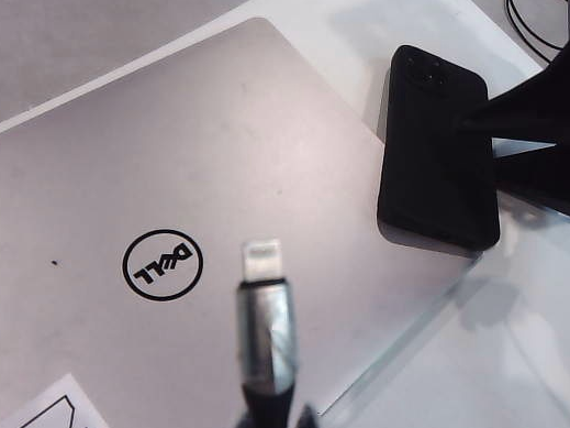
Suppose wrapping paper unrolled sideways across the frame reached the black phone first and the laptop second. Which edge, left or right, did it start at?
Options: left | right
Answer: right
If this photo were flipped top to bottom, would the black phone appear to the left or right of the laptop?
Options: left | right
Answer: right
